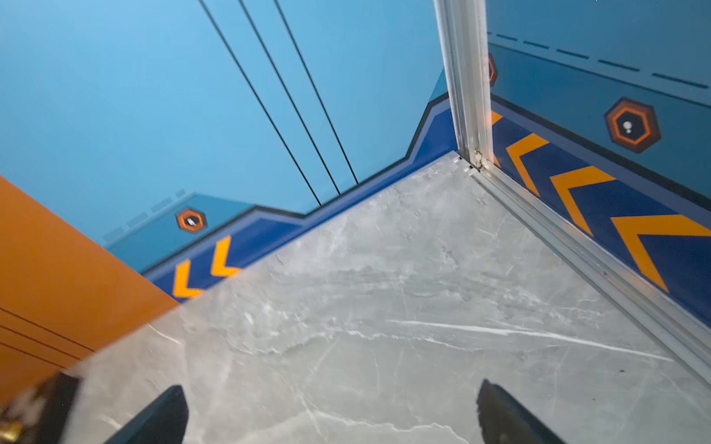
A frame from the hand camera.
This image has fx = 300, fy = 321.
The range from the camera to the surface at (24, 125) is 32.4 cm.
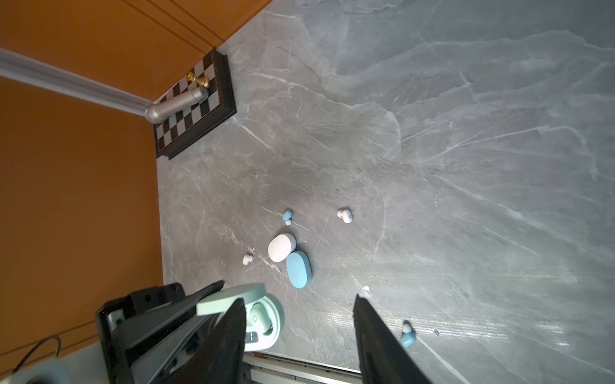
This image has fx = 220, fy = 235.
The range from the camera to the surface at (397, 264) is 32.8 cm.
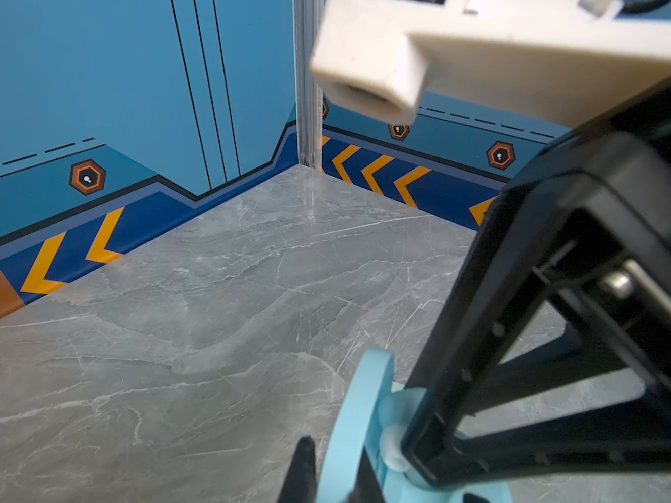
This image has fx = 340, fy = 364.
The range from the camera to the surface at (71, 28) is 40.9 cm.
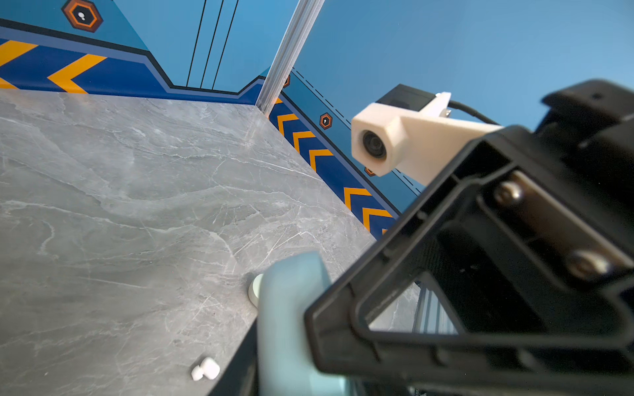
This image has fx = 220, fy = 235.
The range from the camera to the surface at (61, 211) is 26.7 cm.
